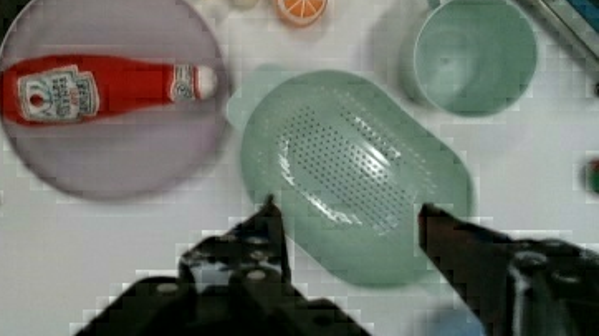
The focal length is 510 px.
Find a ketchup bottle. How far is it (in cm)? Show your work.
Pixel: (62, 88)
Edge pixels: (0, 95), (215, 75)
Apparent size = √((215 − 0)² + (95 − 75)²) = 216 px
Actual size ≈ 22.5 cm
Depth = focal length × actual size ÷ apparent size = 510 × 22.5 ÷ 216 = 53.1 cm
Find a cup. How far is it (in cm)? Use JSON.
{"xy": [470, 50], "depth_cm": 56.0}
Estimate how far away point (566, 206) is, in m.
0.585
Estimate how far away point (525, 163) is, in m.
0.585
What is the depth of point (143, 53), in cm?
57.6
